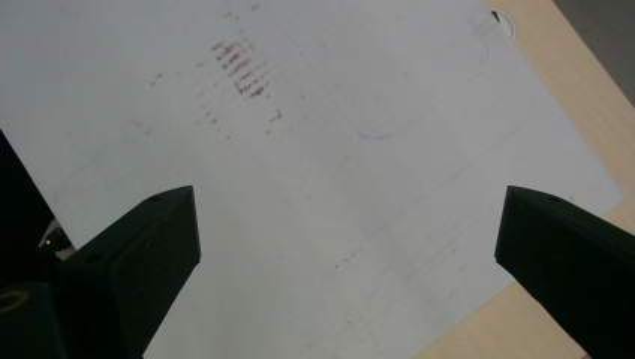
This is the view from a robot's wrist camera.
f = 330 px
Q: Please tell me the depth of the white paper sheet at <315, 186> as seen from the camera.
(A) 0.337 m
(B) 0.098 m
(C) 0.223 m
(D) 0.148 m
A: (A)
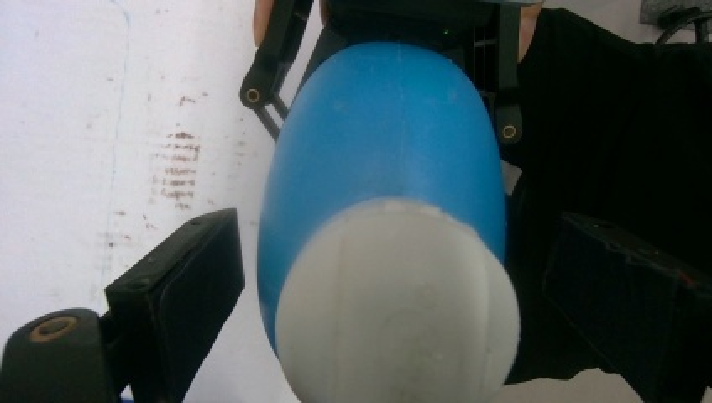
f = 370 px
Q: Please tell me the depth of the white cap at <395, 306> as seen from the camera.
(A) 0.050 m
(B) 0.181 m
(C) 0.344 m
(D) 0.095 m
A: (A)
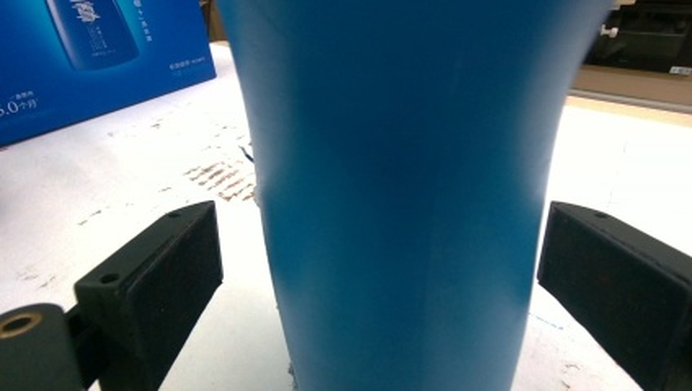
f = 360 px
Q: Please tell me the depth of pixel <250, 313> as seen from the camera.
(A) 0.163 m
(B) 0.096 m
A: (A)
